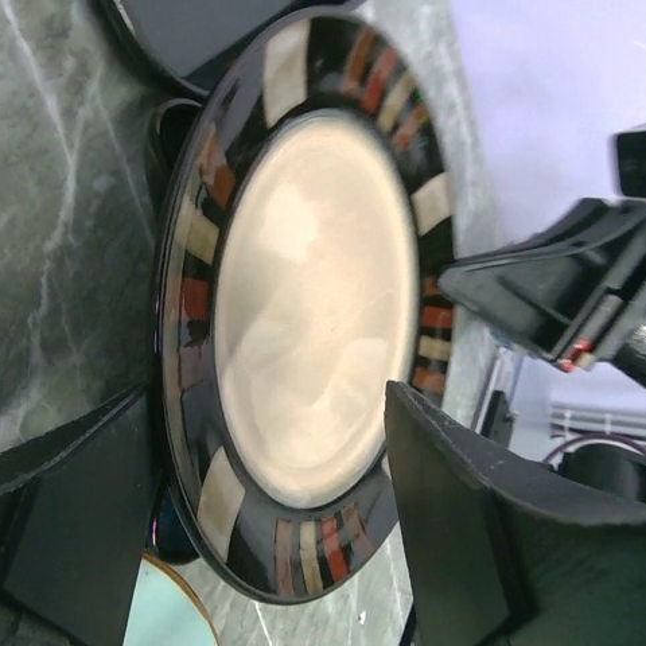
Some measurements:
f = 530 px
### How far off are the gripper fingertips from the round dark teal glazed plate at (283, 544) in inches?
3 in

